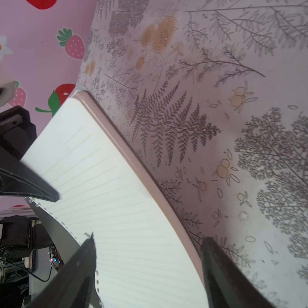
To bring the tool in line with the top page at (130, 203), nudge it left.
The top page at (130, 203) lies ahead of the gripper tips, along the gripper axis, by 0.03 metres.
